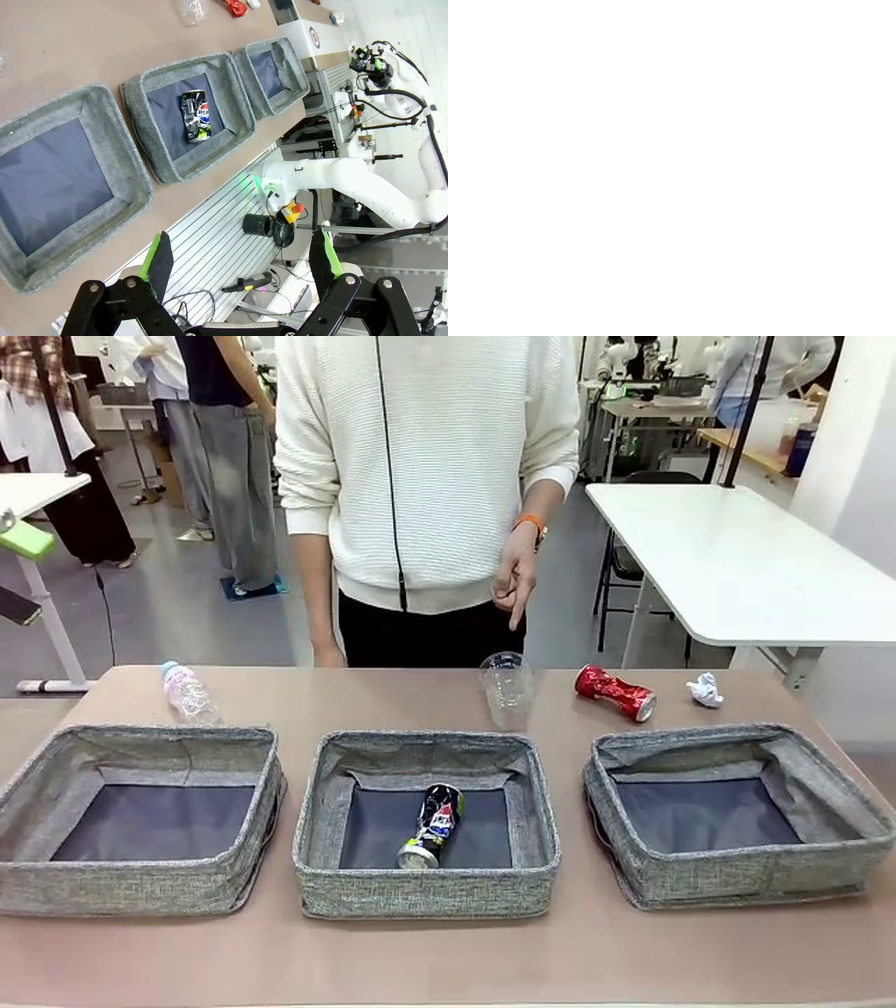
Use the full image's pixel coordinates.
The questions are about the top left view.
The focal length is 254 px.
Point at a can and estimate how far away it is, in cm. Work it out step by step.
Pixel: (194, 116)
Endpoints: (191, 90), (201, 140)
Span in pixels = sqrt((201 - 191)**2 + (140 - 90)**2) = 51 px
True span ~ 11.2 cm
Distance = focal length * true span / span in pixels = 254 * 11.2 / 51 = 55.8 cm
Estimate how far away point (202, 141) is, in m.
0.60
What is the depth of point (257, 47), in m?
0.73
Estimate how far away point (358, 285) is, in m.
0.09
